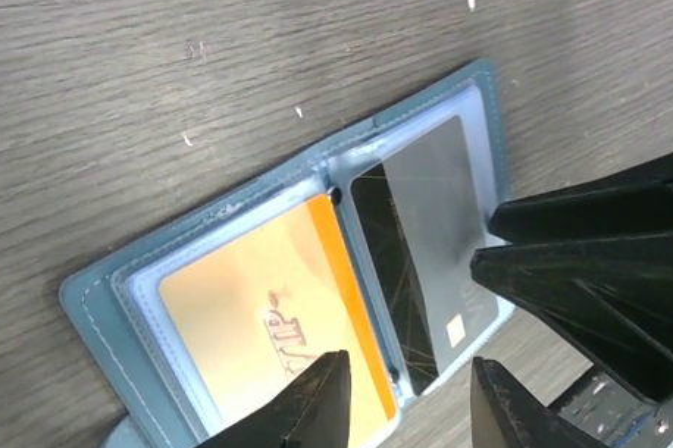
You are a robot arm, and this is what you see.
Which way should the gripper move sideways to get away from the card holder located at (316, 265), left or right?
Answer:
right
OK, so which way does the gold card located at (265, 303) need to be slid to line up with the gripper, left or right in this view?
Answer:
right
